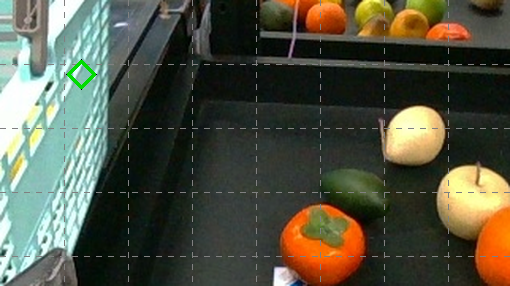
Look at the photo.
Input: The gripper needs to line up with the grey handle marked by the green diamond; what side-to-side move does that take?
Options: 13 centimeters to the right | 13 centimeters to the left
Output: 13 centimeters to the left
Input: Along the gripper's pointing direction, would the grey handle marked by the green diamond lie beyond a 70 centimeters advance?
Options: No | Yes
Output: No
